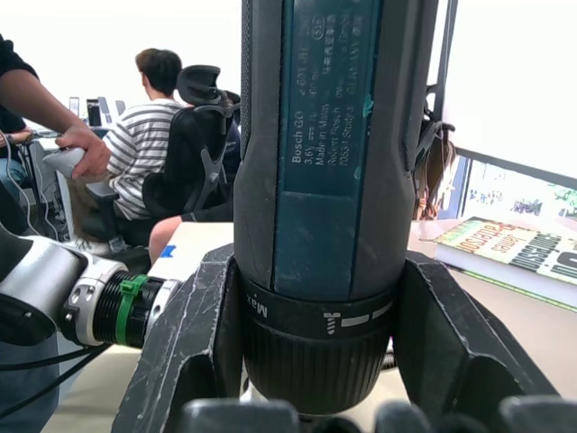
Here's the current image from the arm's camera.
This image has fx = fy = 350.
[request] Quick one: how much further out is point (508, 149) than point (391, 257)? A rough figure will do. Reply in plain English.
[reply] Roughly 1.03 m.
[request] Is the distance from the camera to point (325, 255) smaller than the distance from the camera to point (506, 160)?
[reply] Yes
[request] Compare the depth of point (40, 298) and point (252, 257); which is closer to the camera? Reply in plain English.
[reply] Point (252, 257).
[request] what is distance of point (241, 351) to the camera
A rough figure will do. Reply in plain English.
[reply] Its depth is about 0.08 m.
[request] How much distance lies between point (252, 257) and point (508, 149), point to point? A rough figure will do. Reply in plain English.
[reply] Estimated: 1.26 m.
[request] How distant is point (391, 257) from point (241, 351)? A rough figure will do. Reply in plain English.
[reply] Somewhere around 0.04 m.
